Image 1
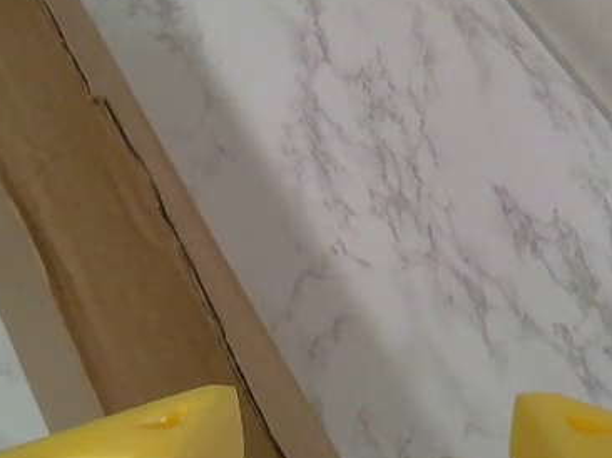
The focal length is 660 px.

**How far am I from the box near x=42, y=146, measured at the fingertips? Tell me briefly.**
Looks like 18.5 centimetres.

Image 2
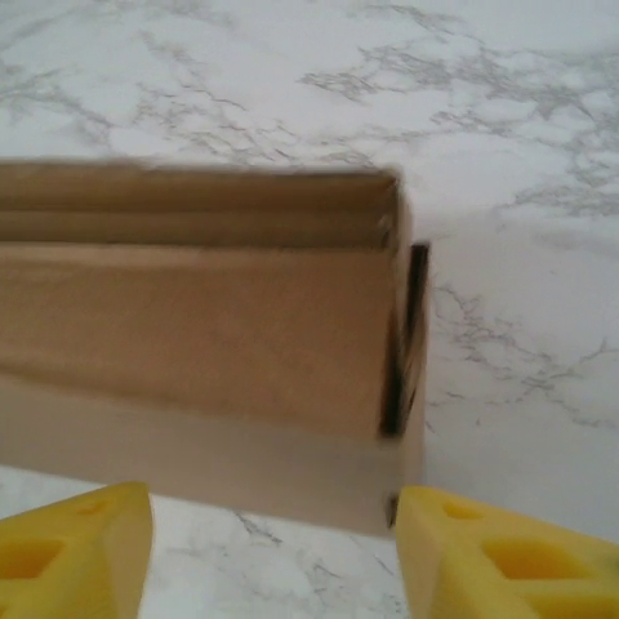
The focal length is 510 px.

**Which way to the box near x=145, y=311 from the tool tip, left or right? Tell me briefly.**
Should be left.

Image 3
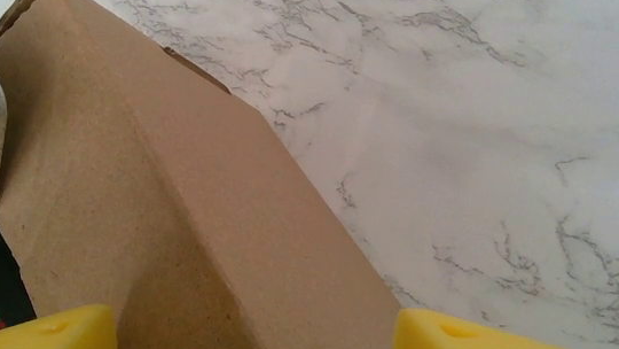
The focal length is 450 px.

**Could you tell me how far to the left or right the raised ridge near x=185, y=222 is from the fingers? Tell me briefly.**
That's 1.5 centimetres left.

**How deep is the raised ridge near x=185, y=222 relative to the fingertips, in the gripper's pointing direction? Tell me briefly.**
I'd say 1.0 centimetres.

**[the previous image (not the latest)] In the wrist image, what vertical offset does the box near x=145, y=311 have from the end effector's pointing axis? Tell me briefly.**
Target offset 1.5 centimetres up.

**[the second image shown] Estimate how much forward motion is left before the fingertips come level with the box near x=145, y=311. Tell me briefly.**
That'd be 5.5 centimetres.

